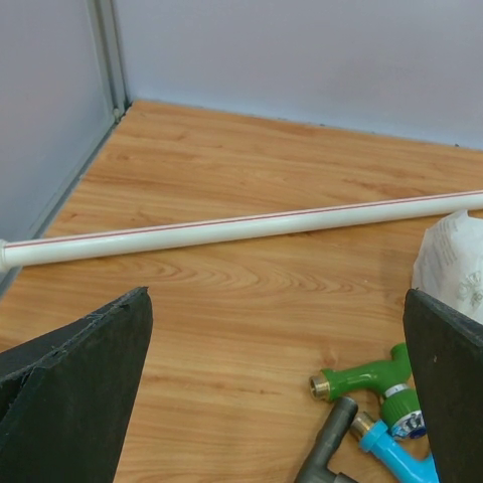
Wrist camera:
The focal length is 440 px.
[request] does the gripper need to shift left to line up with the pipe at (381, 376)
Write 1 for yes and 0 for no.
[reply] 0
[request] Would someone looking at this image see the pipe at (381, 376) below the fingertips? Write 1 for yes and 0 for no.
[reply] 1
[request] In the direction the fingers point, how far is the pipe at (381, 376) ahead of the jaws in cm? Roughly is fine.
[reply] 7
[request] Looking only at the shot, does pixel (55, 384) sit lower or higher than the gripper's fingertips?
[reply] lower
